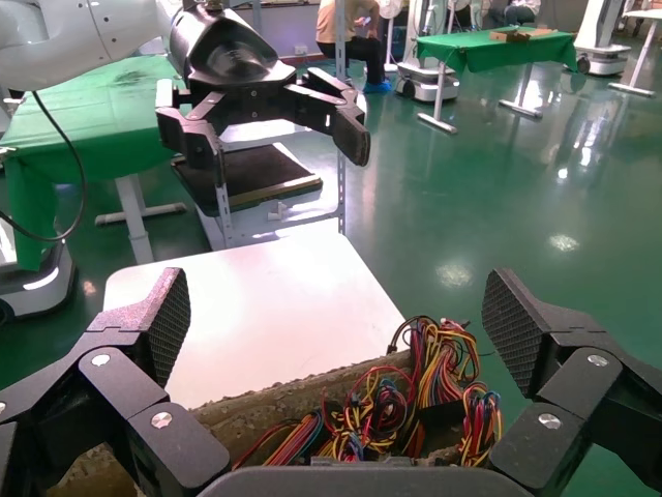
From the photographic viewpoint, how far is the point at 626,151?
9.961 feet

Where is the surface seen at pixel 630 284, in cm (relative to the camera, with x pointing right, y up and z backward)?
(120.0, -14.4, -186.6)

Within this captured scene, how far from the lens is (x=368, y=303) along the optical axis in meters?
0.94

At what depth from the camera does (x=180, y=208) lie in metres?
2.52

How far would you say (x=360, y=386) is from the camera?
432 millimetres

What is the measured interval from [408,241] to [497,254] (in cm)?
39.4

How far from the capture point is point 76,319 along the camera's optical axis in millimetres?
1788

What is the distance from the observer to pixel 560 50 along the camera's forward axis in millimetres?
3050

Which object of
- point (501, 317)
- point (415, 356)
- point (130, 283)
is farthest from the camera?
point (130, 283)

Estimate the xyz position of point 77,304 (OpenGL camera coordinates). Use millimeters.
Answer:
(-1089, -242, -1864)

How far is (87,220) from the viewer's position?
2467 mm

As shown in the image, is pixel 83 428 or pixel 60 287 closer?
pixel 83 428

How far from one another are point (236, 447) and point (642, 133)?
12.631 feet

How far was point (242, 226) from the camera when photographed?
1.75 metres

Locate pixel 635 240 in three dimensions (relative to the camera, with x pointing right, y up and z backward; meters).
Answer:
(1.402, 0.035, -2.147)

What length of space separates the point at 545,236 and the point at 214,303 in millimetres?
1769

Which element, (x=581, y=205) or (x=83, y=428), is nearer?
(x=83, y=428)

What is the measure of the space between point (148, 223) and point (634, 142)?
3.21 meters

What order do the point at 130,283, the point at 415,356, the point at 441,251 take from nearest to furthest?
the point at 415,356
the point at 130,283
the point at 441,251

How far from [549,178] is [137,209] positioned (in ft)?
7.56

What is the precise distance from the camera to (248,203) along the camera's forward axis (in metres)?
1.76

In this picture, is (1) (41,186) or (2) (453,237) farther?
(2) (453,237)

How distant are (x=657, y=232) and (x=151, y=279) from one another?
2292 mm
